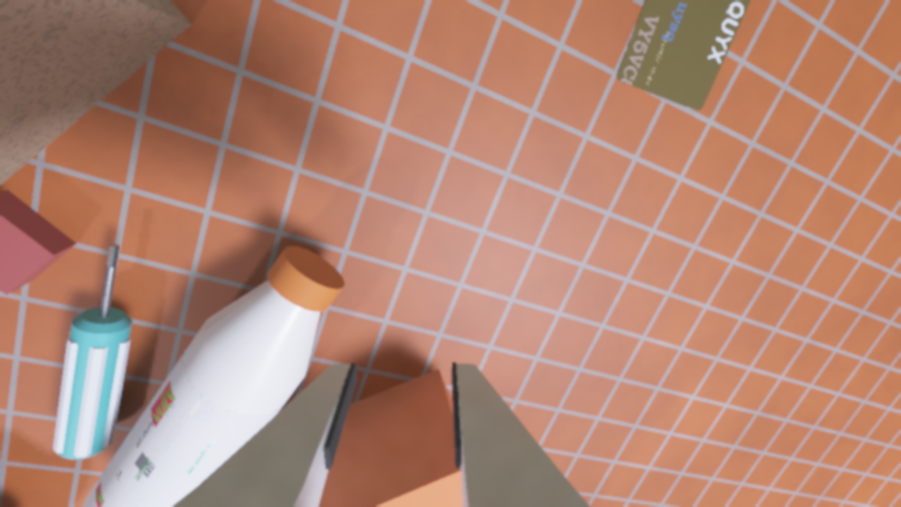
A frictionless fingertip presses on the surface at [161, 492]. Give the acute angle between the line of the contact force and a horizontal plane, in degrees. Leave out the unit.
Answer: 88
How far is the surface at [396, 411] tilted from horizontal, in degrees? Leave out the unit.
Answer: 90
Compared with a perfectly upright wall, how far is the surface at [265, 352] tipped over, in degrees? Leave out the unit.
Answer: 69
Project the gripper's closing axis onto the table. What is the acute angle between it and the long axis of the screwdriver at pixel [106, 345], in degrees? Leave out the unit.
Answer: 70
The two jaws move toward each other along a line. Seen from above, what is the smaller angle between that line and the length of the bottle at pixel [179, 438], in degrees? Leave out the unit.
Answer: 53
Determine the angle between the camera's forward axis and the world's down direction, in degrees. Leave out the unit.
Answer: 23
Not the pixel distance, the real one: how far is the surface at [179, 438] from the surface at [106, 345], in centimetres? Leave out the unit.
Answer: 5.4
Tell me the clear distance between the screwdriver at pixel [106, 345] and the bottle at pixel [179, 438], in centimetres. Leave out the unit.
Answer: 0.7
